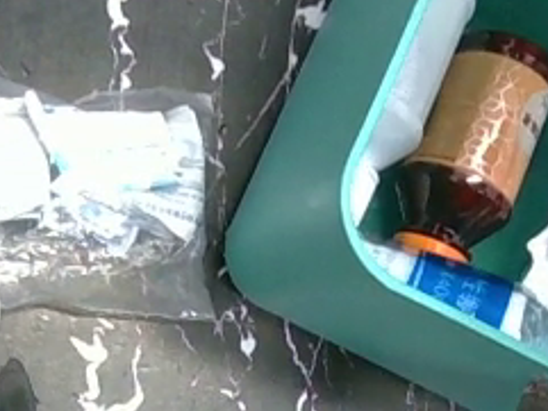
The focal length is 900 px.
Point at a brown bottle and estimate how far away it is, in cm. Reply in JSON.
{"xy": [460, 182], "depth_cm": 31.4}
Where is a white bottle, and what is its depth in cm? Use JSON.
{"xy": [455, 1], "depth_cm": 31.8}
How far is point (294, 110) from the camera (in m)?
0.309
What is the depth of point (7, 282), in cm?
29.9
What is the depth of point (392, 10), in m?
0.240
